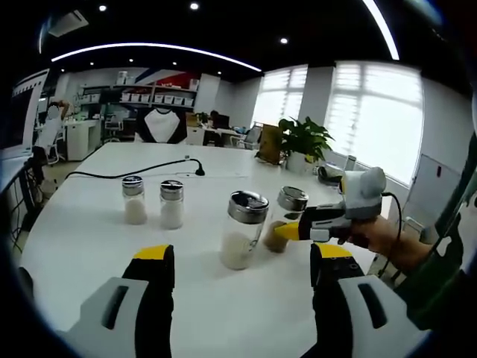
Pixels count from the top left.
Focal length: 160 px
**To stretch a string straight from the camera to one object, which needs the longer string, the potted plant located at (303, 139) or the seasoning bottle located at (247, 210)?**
The potted plant.

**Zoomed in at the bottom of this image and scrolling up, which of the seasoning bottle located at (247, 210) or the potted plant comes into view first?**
The seasoning bottle.

